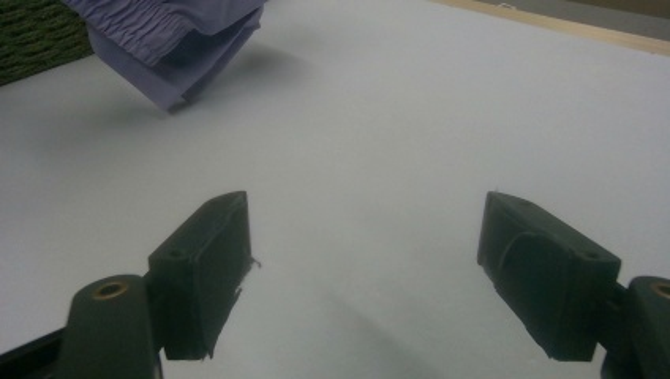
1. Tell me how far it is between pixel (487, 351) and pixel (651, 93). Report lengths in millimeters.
261 millimeters
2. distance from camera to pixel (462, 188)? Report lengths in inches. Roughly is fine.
8 inches
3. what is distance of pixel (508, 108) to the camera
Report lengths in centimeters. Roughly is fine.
26 centimeters
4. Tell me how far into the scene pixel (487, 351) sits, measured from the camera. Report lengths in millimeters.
140 millimeters
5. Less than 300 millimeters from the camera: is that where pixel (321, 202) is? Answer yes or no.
yes
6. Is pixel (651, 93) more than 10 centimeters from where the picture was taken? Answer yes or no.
yes
